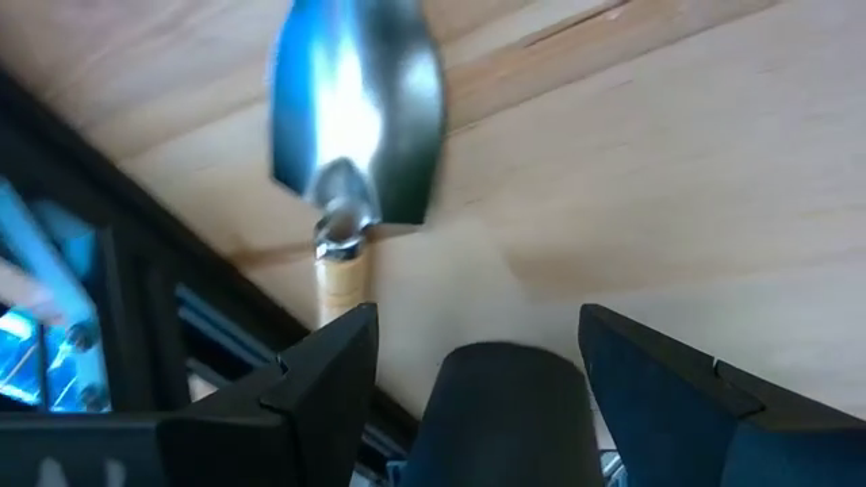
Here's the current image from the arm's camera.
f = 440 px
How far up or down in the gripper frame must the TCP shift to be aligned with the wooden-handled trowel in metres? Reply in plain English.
Should be 0.046 m up.
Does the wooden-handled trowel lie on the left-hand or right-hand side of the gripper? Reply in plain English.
For the wooden-handled trowel, it's left.
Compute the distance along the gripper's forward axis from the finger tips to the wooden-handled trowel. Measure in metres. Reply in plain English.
Still 0.015 m.
